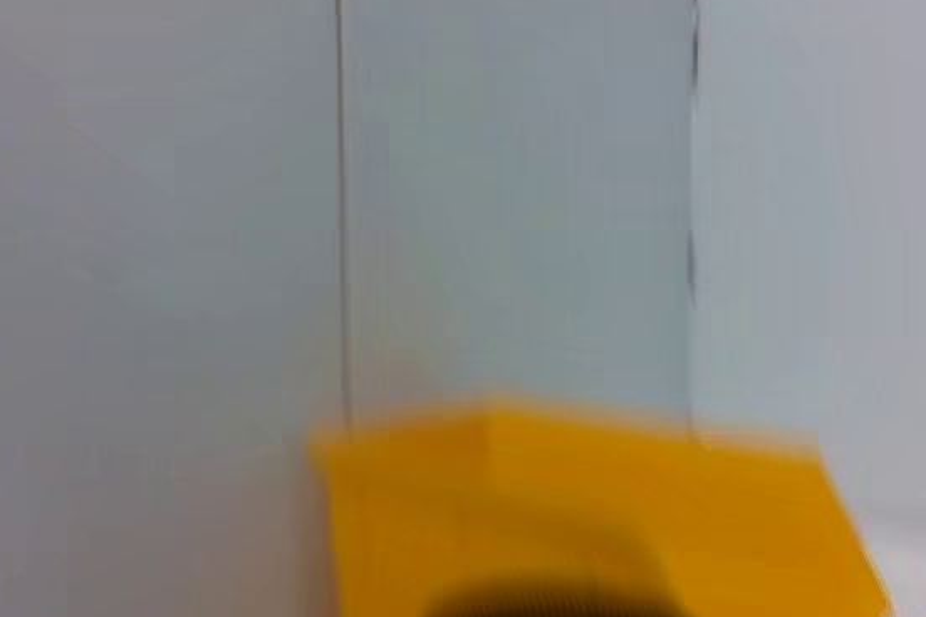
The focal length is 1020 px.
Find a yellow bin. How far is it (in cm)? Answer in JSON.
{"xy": [727, 527], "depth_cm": 50.5}
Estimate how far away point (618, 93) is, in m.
0.74
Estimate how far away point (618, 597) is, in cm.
32.2
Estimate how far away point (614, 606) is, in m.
0.32
